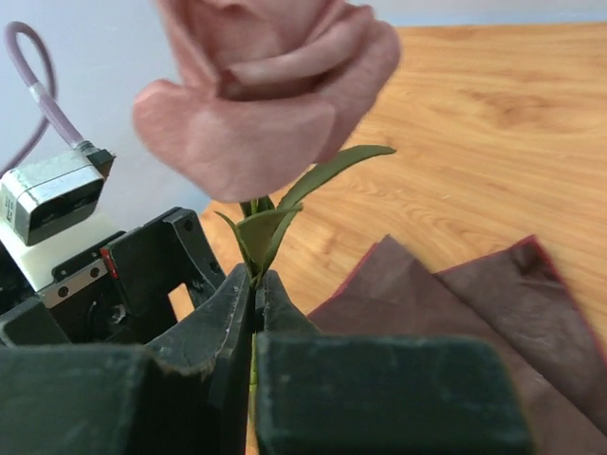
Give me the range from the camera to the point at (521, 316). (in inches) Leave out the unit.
15.6
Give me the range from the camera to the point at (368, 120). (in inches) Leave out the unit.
26.4
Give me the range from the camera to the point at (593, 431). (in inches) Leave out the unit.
11.8
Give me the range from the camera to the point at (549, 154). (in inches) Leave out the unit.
18.6
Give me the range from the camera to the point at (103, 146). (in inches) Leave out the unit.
27.6
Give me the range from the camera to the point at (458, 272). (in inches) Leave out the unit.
17.6
